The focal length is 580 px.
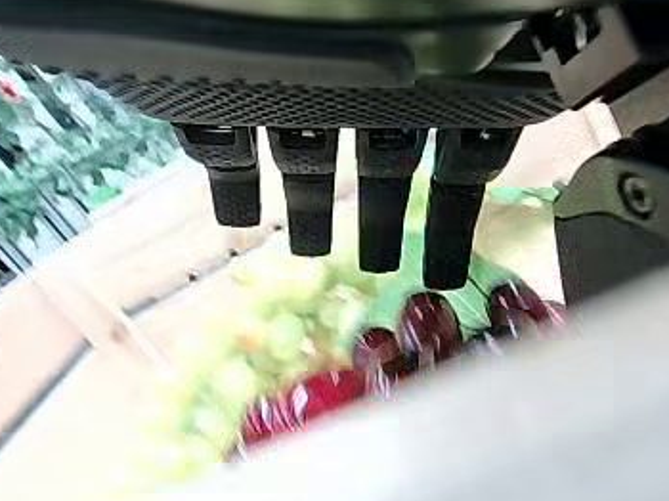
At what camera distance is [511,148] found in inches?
4.47

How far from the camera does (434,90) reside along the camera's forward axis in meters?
0.081

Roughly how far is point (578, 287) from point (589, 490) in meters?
0.029

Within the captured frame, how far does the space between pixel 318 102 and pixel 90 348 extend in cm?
36.6

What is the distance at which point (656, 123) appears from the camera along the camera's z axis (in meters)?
0.064

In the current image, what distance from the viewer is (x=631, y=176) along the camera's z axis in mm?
65

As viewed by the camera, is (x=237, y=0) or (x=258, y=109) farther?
(x=258, y=109)

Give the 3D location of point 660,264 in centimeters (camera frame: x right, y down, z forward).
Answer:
(3.6, 0.2, 6.4)

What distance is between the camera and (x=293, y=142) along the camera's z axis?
12.1 cm

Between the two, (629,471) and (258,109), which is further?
(258,109)

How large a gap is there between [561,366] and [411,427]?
0.063 ft

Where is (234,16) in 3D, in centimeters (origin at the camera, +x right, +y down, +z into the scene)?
(-1.0, -2.3, 5.9)

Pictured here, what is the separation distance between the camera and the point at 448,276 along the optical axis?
5.88 inches

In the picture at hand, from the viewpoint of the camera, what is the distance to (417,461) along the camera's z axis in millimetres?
67

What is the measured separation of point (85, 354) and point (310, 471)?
0.361 meters

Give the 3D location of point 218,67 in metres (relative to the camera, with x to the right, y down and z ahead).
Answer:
(-0.013, -0.020, 0.065)

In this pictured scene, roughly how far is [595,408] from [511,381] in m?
0.010

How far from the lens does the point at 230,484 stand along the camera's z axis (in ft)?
0.259

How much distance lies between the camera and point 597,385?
0.062m
